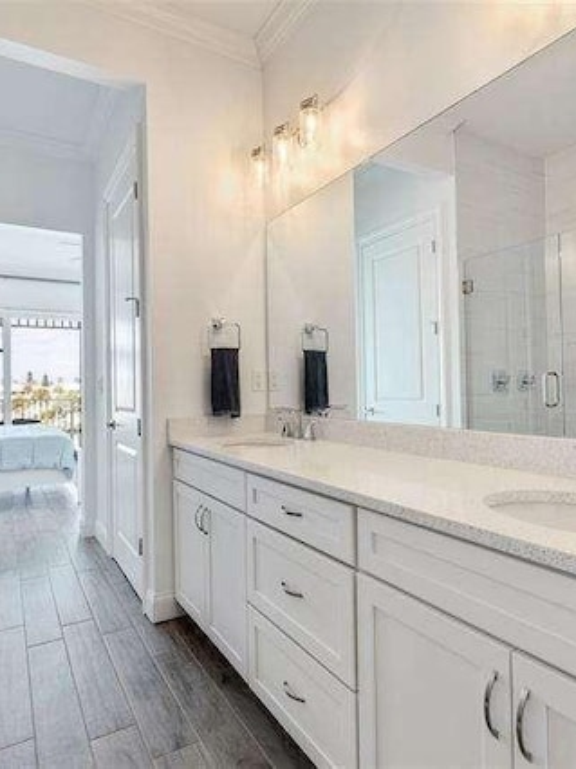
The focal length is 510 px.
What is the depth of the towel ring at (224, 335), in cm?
264.3
